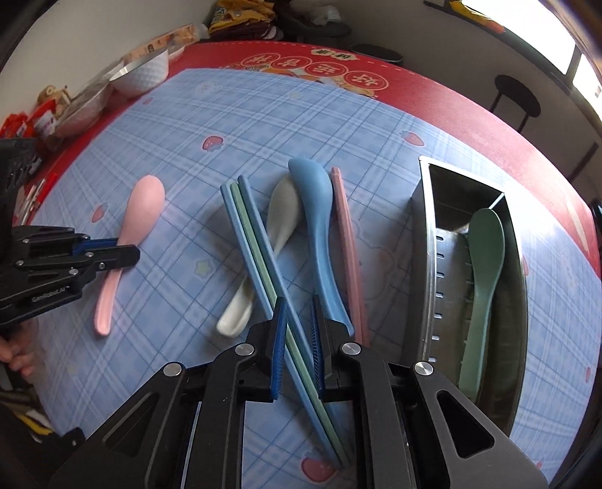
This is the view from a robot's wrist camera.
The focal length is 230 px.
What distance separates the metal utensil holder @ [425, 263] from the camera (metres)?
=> 0.121 m from the camera.
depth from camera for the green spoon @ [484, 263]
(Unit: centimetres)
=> Approximately 13.9 cm.
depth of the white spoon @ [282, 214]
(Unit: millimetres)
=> It's 162 mm away.
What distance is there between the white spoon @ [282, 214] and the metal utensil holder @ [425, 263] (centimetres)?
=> About 10.0 cm.
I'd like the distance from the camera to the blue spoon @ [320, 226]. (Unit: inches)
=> Somewhere near 6.3 in.
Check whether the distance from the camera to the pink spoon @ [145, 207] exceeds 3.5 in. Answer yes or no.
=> Yes
